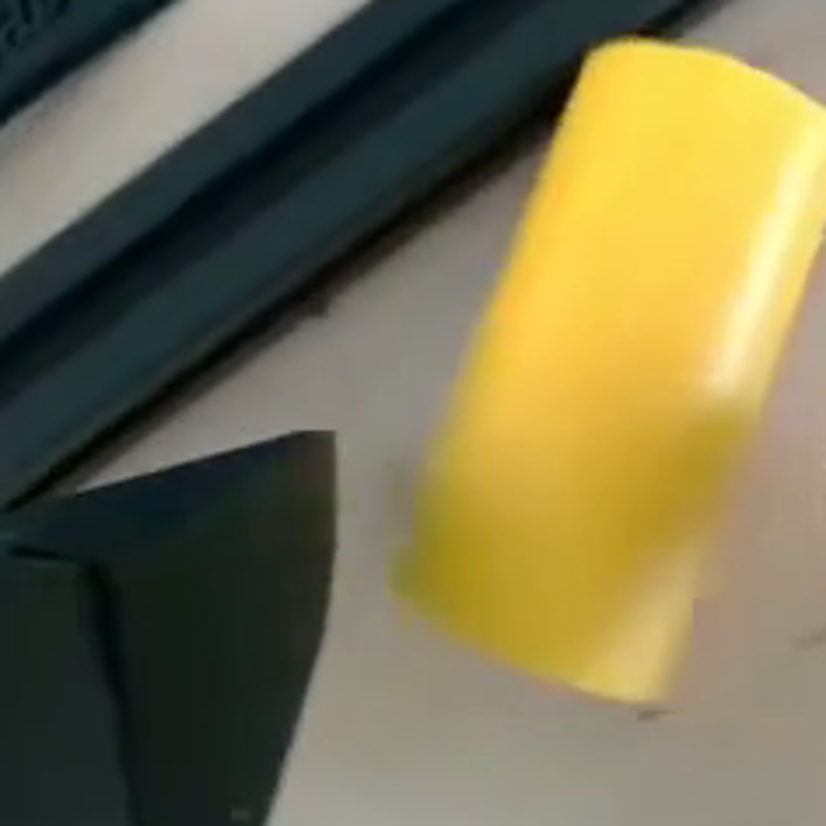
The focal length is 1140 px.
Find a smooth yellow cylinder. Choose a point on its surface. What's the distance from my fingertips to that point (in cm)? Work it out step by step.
Where the fingertips would meet: pixel (585, 486), depth ≈ 11.0 cm
Smooth yellow cylinder: pixel (621, 365), depth ≈ 10.8 cm
Ahead = object depth - fingertip depth = 10.8 - 11.0 = -0.2 cm
Right of the fingertips ≈ 0.3 cm
Down from the fingertips ≈ -1.2 cm
Distance = √(ahead² + right² + down²) = √((-0.2)² + 0.3² + (-1.2)²) = 1.3 cm
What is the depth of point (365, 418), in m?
0.138
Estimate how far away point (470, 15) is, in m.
0.130
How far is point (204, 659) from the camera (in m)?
0.072
